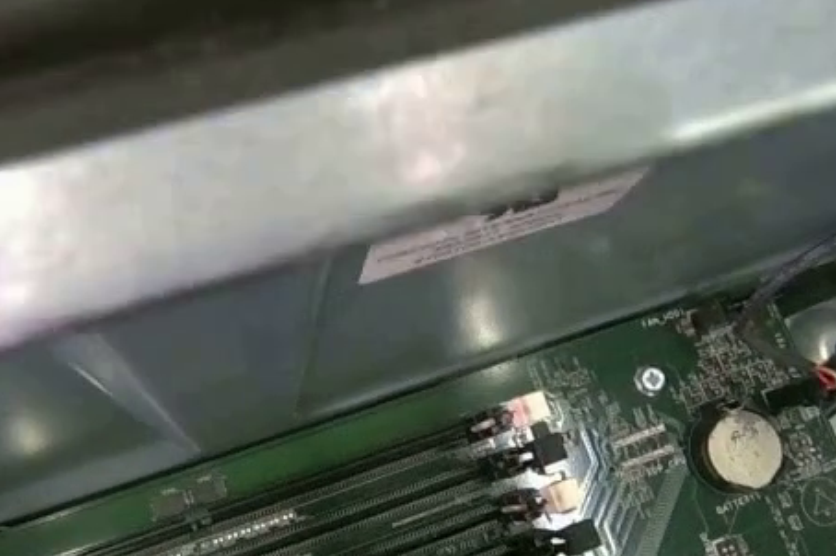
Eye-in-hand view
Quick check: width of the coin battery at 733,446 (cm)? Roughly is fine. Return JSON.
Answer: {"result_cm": 2}
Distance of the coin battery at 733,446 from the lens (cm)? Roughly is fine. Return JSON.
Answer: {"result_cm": 18}
